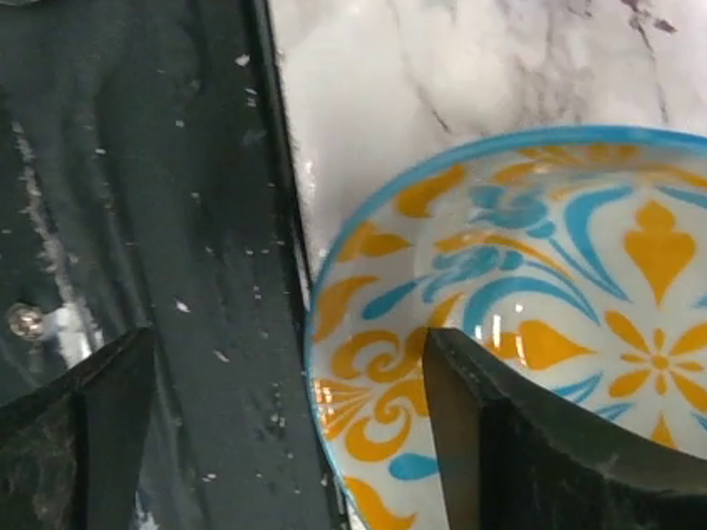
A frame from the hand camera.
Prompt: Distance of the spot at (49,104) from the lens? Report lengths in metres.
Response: 0.154 metres

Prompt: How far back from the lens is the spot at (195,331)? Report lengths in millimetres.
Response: 179 millimetres

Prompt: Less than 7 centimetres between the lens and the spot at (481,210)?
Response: no

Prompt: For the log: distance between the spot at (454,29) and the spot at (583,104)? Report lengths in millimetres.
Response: 32 millimetres

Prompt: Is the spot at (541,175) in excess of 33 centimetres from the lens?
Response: no

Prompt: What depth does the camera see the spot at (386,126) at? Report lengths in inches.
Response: 5.9 inches

